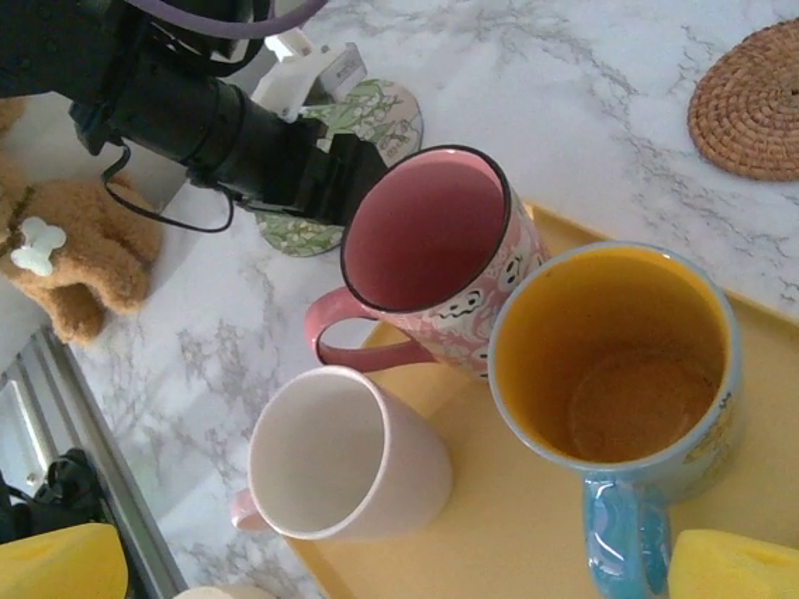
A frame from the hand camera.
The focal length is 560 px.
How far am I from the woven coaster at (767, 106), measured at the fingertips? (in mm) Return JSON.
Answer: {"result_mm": 345}
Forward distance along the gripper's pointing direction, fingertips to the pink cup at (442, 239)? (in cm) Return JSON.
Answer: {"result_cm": 22.0}
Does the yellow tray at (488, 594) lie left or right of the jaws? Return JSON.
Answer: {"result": "right"}
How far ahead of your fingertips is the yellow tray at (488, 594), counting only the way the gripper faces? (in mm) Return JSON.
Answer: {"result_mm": 141}
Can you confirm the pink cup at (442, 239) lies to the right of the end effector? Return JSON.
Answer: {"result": true}
